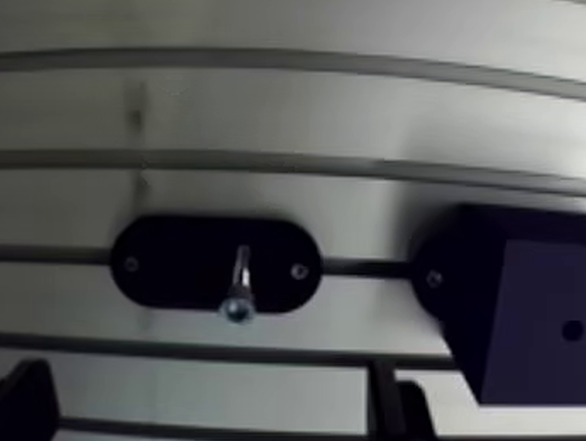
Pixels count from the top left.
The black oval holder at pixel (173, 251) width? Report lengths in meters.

0.045 m

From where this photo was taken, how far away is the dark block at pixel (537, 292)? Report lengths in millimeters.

256 mm

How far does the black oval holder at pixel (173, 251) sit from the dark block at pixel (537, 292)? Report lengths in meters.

0.168 m

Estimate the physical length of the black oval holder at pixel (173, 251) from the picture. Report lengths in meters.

0.104 m

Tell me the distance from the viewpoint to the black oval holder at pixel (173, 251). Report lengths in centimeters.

30.6 cm

